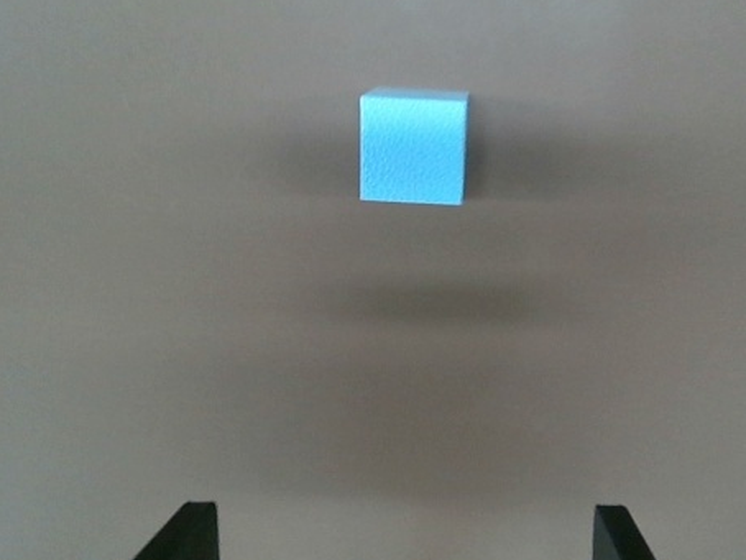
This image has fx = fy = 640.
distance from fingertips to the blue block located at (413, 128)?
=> 252 millimeters away.
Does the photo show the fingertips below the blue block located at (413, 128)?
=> Yes.
